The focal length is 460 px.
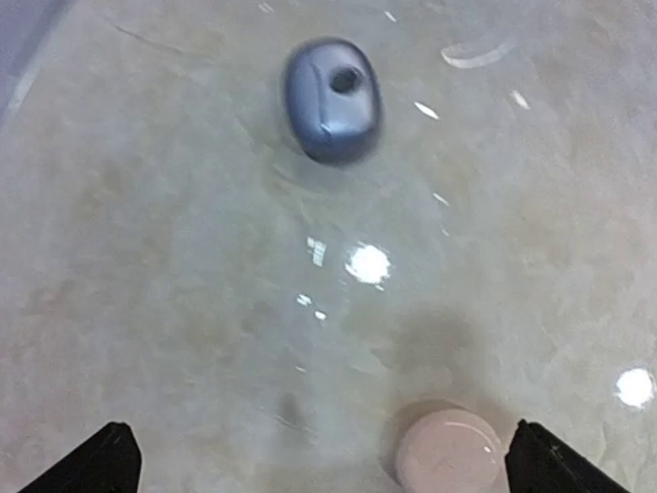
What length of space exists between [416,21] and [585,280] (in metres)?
0.169

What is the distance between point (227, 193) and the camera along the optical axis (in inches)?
9.54

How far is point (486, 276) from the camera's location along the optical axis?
21.6 centimetres

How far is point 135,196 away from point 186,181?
3.5 centimetres

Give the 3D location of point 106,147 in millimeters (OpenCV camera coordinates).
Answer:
(-138, -60, 259)

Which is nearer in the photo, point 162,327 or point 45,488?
point 45,488

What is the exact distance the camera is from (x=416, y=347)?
218 mm

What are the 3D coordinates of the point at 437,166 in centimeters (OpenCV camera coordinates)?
(5.5, -4.0, 22.7)

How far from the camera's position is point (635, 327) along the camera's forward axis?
20.0 cm

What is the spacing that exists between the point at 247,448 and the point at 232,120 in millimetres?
178

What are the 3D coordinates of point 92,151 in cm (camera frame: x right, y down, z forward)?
(-14.8, -5.8, 26.1)

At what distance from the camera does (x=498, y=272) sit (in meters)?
0.216

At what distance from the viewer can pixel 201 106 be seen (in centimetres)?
25.2

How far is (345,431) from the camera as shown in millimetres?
217

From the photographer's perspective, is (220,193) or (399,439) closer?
(399,439)

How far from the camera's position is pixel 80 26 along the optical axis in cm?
28.0

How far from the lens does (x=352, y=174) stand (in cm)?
23.3

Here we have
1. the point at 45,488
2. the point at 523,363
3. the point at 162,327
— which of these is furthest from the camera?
the point at 162,327

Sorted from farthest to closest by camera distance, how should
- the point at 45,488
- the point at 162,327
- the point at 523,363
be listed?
the point at 162,327 → the point at 523,363 → the point at 45,488

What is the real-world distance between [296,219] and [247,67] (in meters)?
0.096

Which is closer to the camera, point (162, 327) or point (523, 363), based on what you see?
point (523, 363)

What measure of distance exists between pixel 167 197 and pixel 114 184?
0.040m

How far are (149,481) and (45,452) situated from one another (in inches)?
3.21
